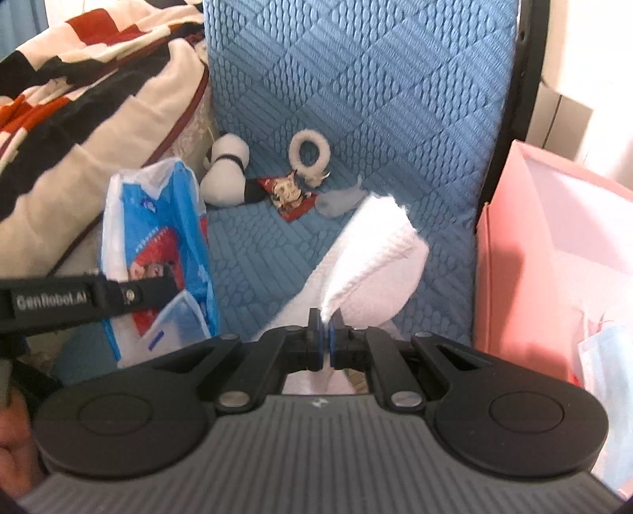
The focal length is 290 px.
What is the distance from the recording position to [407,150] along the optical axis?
1.042 feet

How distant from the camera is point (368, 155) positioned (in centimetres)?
34.0

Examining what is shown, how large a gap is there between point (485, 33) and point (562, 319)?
0.832ft

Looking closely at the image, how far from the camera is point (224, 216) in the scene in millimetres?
330

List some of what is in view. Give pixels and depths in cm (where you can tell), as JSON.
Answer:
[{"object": "white towel", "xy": [371, 252], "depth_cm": 13.1}, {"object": "white fluffy ring", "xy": [310, 152]}, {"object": "pink box", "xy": [554, 257]}, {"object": "striped blanket", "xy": [79, 79]}, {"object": "small grey scrap", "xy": [336, 199], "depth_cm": 33.3}, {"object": "red packet", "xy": [289, 193], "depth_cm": 33.1}]

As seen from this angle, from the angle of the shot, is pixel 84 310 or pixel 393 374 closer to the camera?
pixel 393 374

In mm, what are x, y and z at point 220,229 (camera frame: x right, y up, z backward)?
(-115, 16, -320)

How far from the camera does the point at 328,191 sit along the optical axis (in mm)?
356

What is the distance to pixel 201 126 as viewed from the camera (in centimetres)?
34.1

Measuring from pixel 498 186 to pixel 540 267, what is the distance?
0.16 metres

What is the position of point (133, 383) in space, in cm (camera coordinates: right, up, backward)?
(-4.4, -3.3, -5.2)

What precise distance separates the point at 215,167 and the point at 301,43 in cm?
17.8

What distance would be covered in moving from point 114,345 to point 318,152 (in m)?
0.31

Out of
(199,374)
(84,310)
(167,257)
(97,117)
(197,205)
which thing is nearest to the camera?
(199,374)

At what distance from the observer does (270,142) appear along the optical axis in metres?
0.37

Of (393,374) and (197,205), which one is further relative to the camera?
(197,205)

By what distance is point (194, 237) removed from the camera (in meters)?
0.19

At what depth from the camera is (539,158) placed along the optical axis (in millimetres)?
222
